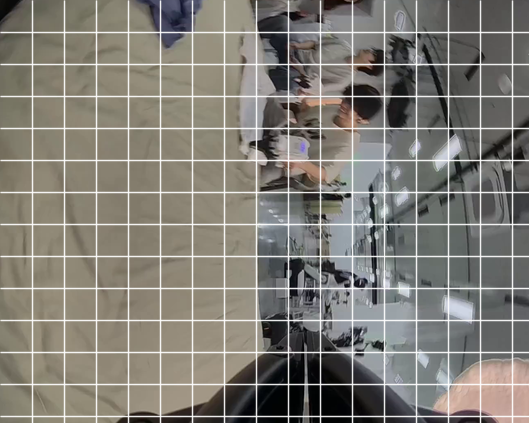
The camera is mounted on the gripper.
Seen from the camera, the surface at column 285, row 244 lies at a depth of 382.1 centimetres.
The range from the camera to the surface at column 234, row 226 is 75.9 centimetres.
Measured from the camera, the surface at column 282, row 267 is 367.2 centimetres away.
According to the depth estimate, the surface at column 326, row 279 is 411.7 centimetres from the camera.
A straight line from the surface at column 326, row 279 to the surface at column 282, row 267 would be 103.4 centimetres long.
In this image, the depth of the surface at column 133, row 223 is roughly 35.6 centimetres.
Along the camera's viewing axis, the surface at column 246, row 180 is 82.3 centimetres out.
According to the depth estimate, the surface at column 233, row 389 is 5.8 centimetres from the camera.
